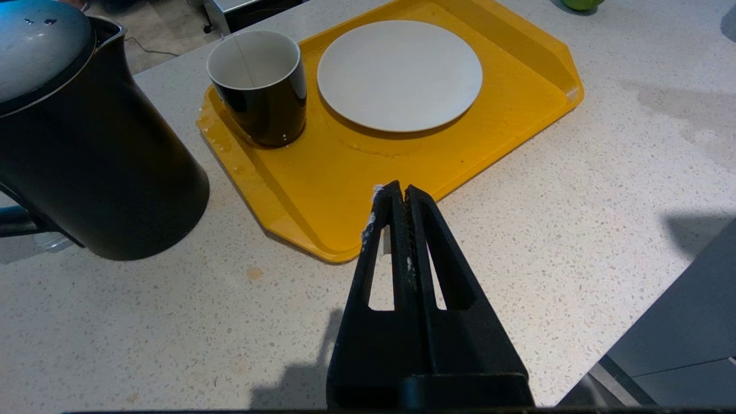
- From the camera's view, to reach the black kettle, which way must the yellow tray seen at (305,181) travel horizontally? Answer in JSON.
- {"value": "left"}
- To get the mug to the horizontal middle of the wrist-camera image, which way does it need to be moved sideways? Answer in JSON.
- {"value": "right"}
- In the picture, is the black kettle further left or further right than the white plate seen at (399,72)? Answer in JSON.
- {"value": "left"}
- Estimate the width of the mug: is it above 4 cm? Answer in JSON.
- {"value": true}
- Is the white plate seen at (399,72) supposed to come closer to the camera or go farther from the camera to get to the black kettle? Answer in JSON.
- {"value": "closer"}
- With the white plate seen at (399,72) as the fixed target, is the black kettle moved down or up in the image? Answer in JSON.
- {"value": "up"}
